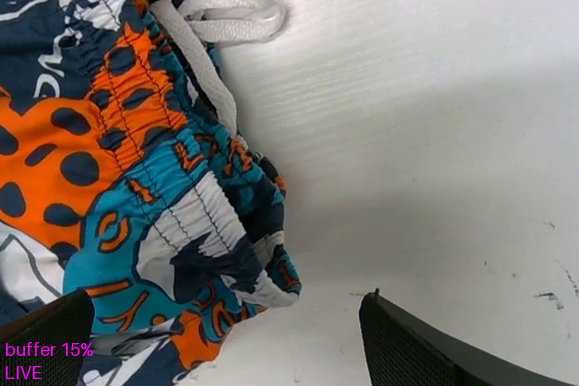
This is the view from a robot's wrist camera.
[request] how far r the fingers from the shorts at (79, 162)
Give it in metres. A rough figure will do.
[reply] The gap between the jaw tips and the shorts at (79, 162) is about 0.07 meters.
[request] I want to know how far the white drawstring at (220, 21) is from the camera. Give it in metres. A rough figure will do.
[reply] Relative to the camera, the white drawstring at (220, 21) sits at a depth of 0.18 meters.
